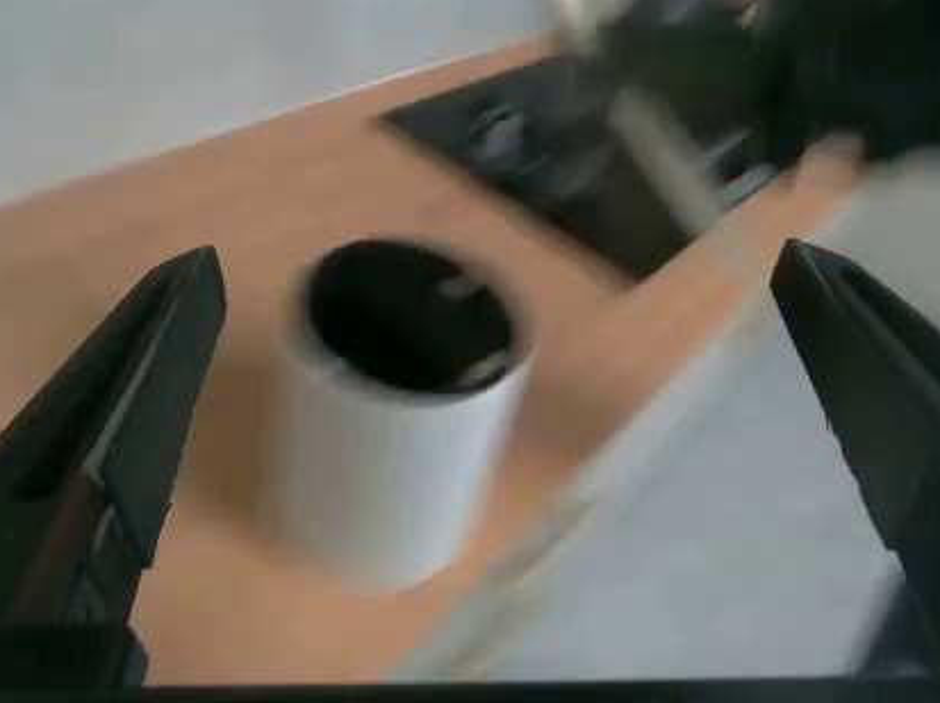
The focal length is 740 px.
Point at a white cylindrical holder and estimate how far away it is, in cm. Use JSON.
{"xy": [408, 342], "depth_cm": 45.7}
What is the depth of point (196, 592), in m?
0.488
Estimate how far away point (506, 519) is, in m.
0.598
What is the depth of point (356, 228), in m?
0.838
